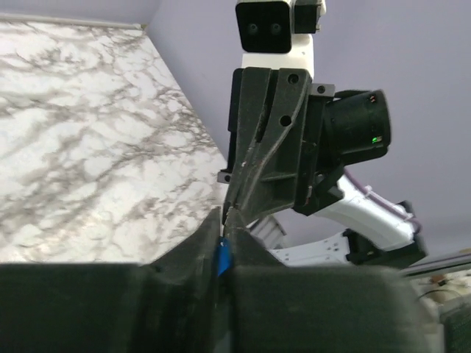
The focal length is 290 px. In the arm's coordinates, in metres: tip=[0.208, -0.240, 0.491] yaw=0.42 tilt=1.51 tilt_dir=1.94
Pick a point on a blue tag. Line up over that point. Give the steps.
Blue tag: at (223, 250)
Spot straight below the gripper: (24, 325)
Gap right in the image ≈ -0.029 m (as if seen from straight overhead; perspective puts the point's pixel right of the landing spot)
Gap up in the image ≈ -0.035 m (as if seen from straight overhead; perspective puts the point's pixel above the landing spot)
Image right, in the arm's axes = (cos(yaw), sin(yaw)) = (cos(0.42), sin(0.42)) = (0.913, 0.408)
Image up, in the arm's axes = (-sin(yaw), cos(yaw)) = (-0.408, 0.913)
Move = gap right · image right + gap up · image up = -0.029 · (0.913, 0.408) + (-0.035) · (-0.408, 0.913) = (-0.012, -0.044) m
Target = tip + move = (0.208, -0.240) + (-0.012, -0.044) = (0.196, -0.284) m
Distance to move = √((-0.012)² + (-0.044)²) = 0.046 m
Already lined up (within 0.02 m)? 0.046 ≥ 0.02, so no
